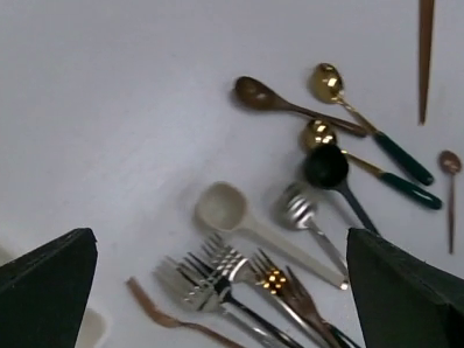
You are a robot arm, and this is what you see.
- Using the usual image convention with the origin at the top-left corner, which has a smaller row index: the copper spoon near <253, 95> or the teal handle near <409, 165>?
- the copper spoon
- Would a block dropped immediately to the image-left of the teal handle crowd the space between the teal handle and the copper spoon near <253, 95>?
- yes
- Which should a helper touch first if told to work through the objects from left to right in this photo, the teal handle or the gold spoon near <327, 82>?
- the gold spoon
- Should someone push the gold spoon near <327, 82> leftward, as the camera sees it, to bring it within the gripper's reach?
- yes
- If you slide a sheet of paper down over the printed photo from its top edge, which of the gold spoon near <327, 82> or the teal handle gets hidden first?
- the gold spoon
